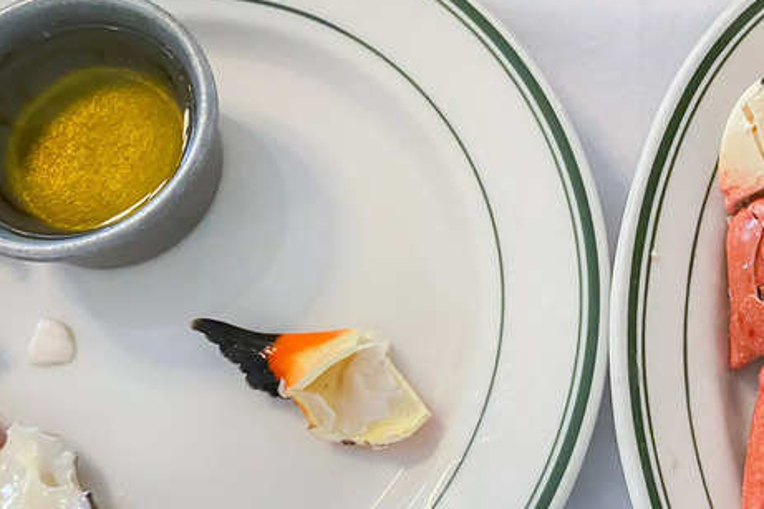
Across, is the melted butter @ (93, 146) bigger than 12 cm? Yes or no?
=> No.
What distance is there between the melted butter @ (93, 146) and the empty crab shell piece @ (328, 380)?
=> ~10.5 cm
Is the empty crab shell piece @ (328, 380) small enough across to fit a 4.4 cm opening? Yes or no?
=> Yes.
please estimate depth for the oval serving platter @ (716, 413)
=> 43.5 cm.
